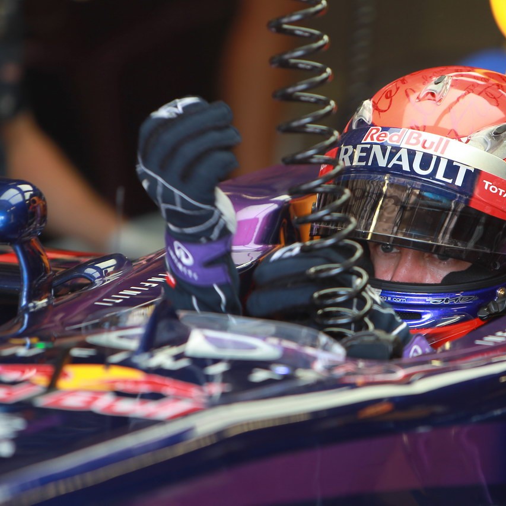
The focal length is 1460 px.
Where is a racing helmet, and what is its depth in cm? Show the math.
Pixel: (458, 187)
Opposite edges: (454, 337), (461, 66)
Size in pixels = √((461 − 454)² + (337 − 66)²) = 271 px
Physical size ≈ 28.7 cm
Distance = focal length × physical size ÷ size in pixels = 1460 × 28.7 ÷ 271 = 154.6 cm
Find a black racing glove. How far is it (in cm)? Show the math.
Pixel: (193, 198)
Opposite edges: (181, 99), (206, 309)
Size in pixels = √((206 − 181)² + (309 − 99)²) = 211 px
Physical size ≈ 18.4 cm
Distance = focal length × physical size ÷ size in pixels = 1460 × 18.4 ÷ 211 = 127.3 cm
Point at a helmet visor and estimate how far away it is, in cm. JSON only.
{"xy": [427, 219], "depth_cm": 150.9}
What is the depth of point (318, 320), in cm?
134.1
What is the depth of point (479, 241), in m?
1.521
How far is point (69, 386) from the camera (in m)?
1.157
